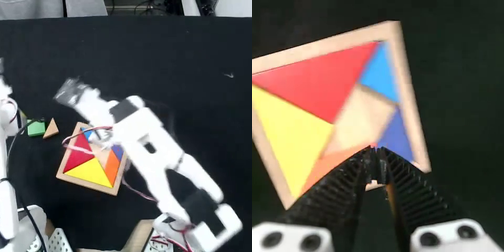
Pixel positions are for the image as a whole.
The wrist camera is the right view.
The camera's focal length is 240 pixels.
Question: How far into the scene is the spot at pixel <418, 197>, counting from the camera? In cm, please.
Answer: 9.4

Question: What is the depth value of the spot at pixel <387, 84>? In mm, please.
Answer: 176

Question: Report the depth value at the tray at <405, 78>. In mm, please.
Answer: 177

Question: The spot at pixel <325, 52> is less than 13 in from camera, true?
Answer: yes

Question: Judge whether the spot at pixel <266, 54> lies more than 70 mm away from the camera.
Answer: yes

